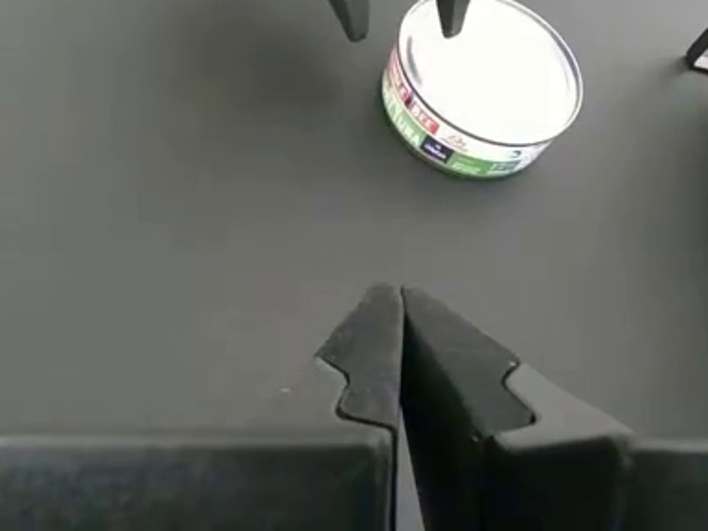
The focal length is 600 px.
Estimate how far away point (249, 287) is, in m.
0.217
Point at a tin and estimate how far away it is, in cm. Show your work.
Location: (480, 89)
Endpoints: (392, 55), (572, 119)
Apparent span = sqrt((572 - 392)^2 + (119 - 55)^2) = 191 px
True span ≈ 7.9 cm
Depth = focal length * true span / apparent span = 600 * 7.9 / 191 = 24.8 cm
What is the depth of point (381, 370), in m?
0.070
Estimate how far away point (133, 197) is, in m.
0.223
